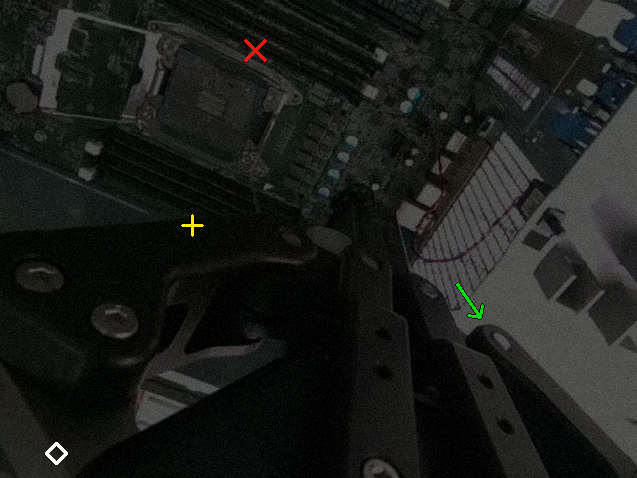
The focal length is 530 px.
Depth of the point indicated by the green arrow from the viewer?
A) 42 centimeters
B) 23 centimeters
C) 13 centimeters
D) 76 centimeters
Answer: B) 23 centimeters
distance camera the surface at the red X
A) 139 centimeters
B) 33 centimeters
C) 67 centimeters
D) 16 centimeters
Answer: B) 33 centimeters
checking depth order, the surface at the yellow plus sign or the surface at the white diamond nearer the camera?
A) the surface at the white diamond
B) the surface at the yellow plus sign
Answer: A) the surface at the white diamond
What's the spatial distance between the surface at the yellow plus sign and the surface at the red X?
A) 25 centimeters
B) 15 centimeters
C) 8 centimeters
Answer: A) 25 centimeters
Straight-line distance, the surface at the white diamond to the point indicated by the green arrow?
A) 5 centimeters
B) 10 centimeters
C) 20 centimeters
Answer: C) 20 centimeters
